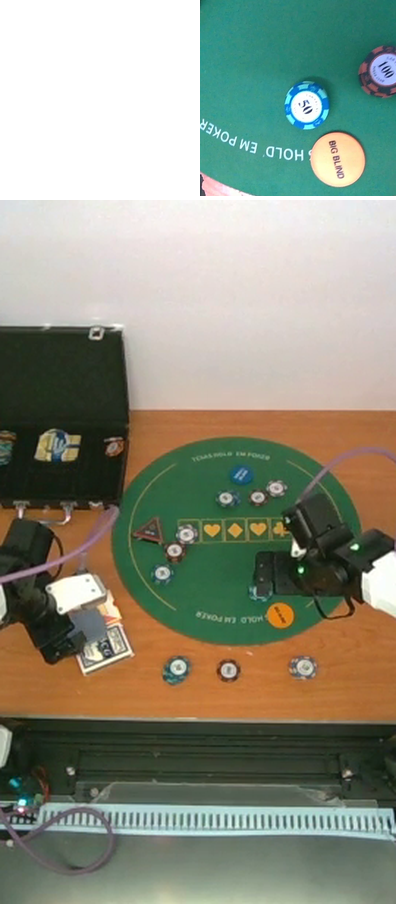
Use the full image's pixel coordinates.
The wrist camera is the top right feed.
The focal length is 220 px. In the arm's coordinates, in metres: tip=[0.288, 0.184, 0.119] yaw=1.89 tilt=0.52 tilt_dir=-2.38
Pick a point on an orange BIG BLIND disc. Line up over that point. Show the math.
Orange BIG BLIND disc: pixel (338, 158)
Going straight down, the gripper lands at: (334, 143)
Gap right in the image ≈ 0.004 m
Gap up in the image ≈ -0.014 m
Image right, in the arm's axes = (cos(yaw), sin(yaw)) = (cos(1.89), sin(1.89)) = (-0.314, 0.949)
Image up, in the arm's axes = (-sin(yaw), cos(yaw)) = (-0.949, -0.314)
Move = gap right · image right + gap up · image up = 0.004 · (-0.314, 0.949) + (-0.014) · (-0.949, -0.314) = (0.012, 0.008) m
Goal = tip + move = (0.288, 0.184) + (0.012, 0.008) = (0.300, 0.192) m
Distance to move = √(0.012² + 0.008²) = 0.014 m
Already lined up (within 0.02 m)? 0.014 < 0.02, so yes
